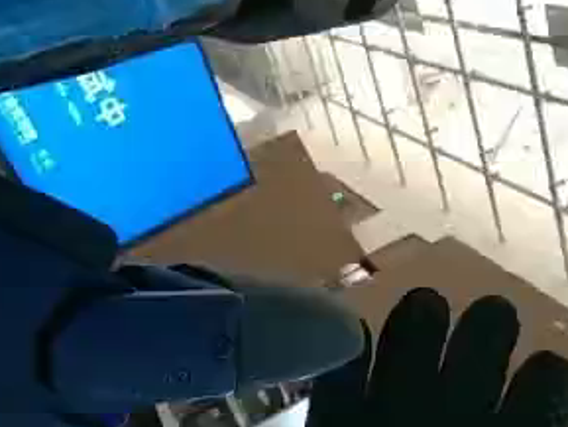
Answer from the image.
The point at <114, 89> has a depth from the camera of 111.4cm.
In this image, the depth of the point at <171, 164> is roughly 119.3cm.
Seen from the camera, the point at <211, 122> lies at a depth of 120.9cm.
